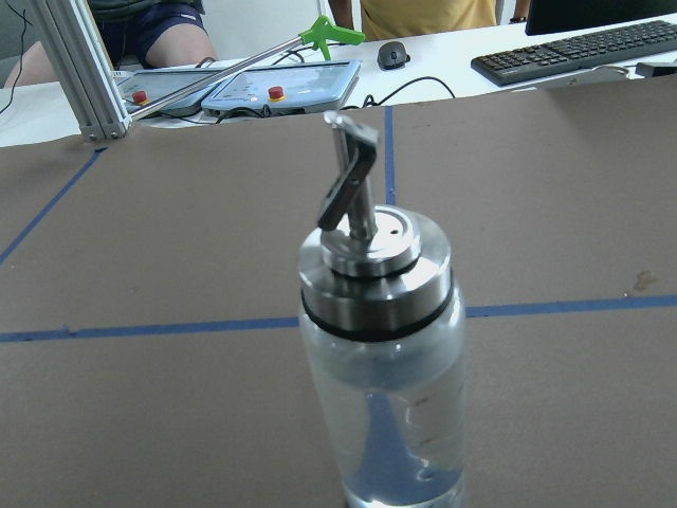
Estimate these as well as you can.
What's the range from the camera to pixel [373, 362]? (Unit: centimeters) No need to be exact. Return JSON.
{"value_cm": 15}
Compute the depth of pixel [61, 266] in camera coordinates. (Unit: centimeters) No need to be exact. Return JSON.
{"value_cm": 47}
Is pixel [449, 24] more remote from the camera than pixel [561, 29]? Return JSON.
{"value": true}
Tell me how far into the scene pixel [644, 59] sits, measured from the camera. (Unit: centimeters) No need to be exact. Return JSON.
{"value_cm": 94}
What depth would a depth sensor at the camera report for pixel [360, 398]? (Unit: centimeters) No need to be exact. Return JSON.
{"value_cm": 16}
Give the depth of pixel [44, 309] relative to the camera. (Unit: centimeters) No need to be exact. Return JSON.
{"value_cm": 42}
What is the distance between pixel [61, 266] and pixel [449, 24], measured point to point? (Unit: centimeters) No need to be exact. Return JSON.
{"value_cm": 120}
